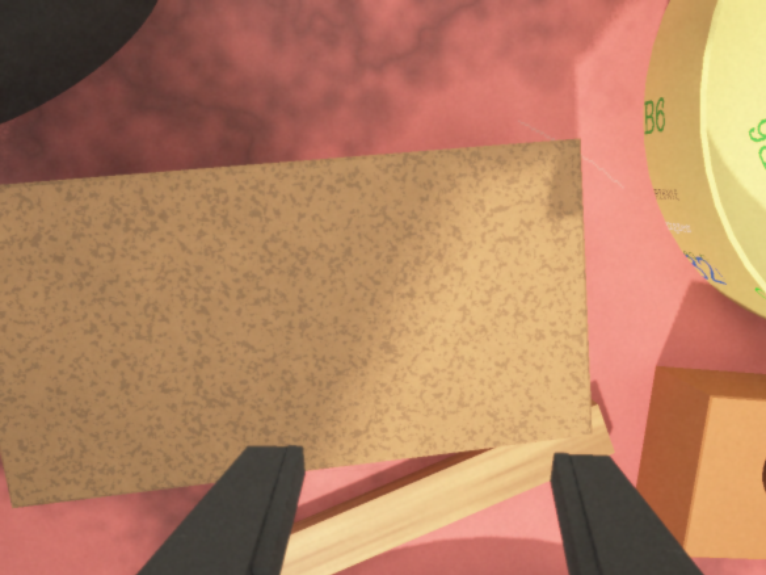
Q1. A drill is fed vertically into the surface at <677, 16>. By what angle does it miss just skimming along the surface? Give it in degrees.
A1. 2°.

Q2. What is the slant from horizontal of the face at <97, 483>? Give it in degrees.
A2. 0°.

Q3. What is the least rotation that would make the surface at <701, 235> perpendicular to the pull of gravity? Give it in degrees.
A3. 88°.

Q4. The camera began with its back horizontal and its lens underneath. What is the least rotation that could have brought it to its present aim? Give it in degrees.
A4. 9°.

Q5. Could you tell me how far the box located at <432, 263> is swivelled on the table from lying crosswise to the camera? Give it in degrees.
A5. 5°.

